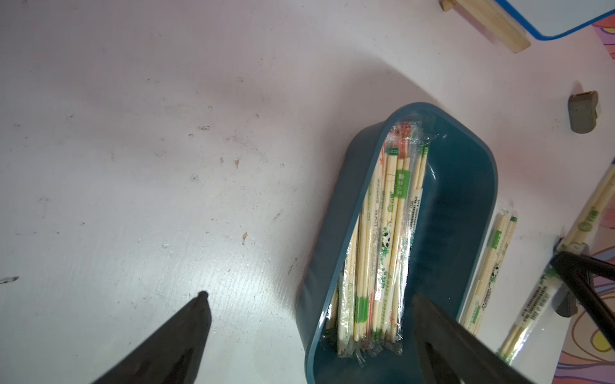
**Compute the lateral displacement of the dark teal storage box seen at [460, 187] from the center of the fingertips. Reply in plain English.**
Should be 17.7 cm right.

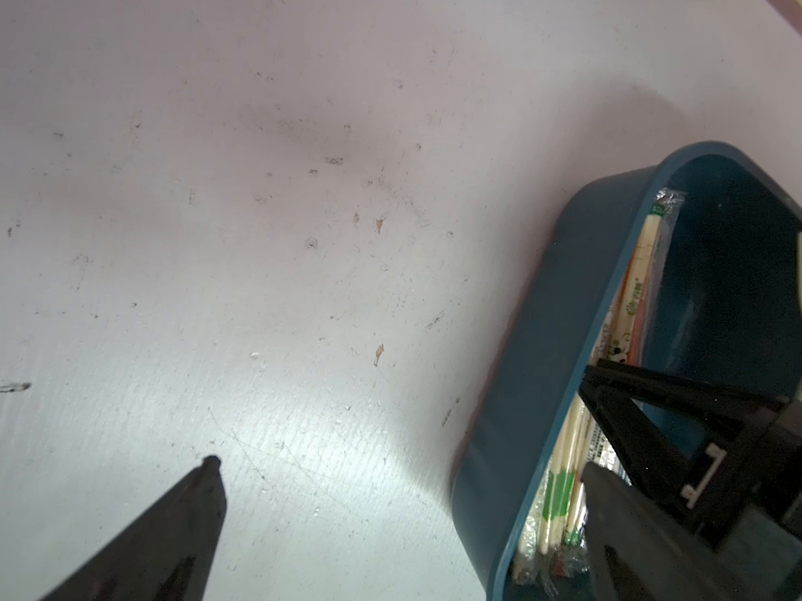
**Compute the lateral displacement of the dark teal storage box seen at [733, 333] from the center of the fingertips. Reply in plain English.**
Should be 22.4 cm right.

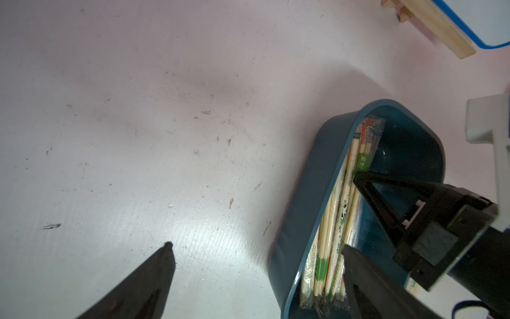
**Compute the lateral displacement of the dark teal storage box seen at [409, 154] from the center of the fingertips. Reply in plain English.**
Should be 20.6 cm right.

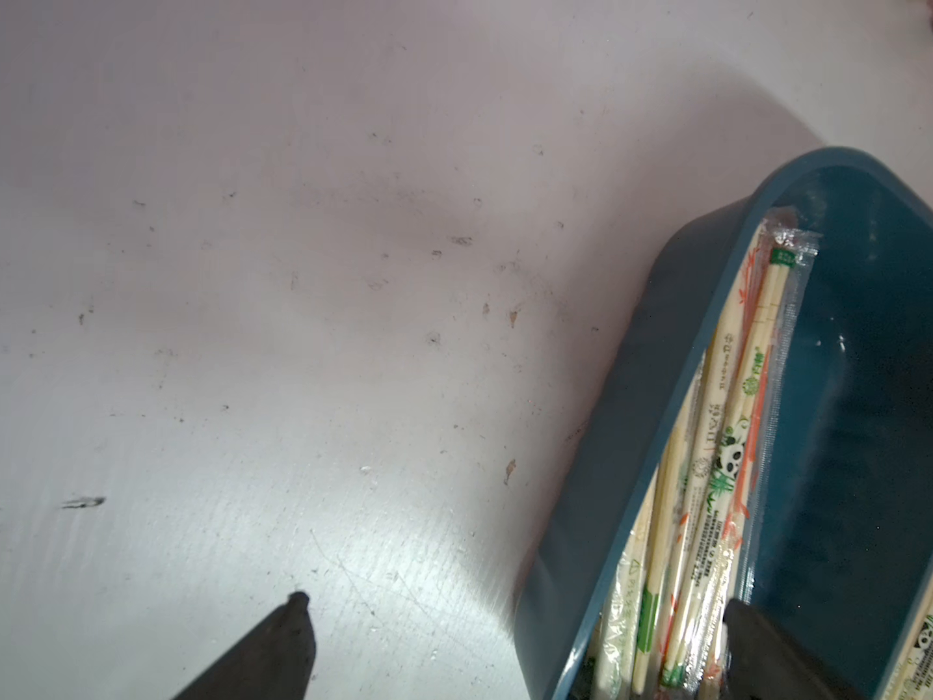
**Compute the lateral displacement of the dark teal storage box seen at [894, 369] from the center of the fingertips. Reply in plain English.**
Should be 19.9 cm right.

